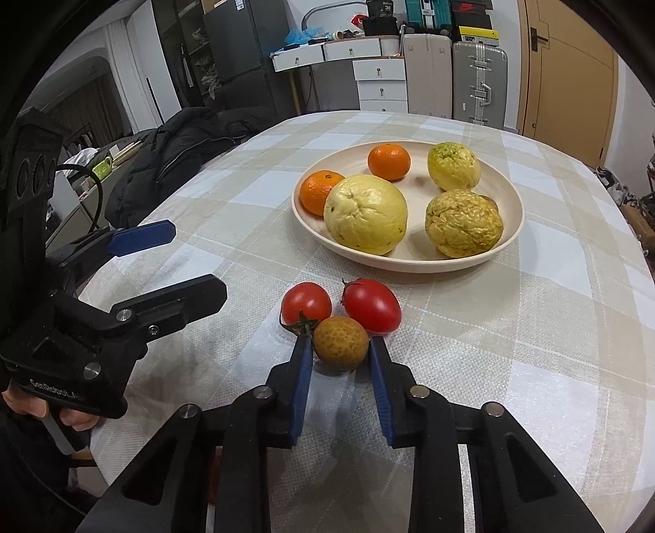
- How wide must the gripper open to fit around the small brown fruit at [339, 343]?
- 0.026 m
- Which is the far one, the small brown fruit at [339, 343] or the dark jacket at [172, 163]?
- the dark jacket
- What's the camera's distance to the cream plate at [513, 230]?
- 0.154 m
